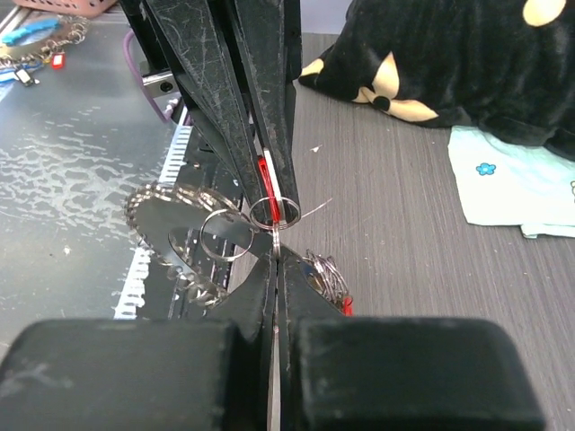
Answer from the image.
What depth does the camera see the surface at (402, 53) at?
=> Estimated at 51.3 centimeters.
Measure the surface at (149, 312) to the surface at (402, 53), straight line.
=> Roughly 49.8 centimeters.
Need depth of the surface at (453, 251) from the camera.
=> About 46.2 centimeters.
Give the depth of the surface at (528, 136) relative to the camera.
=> Approximately 52.4 centimeters.
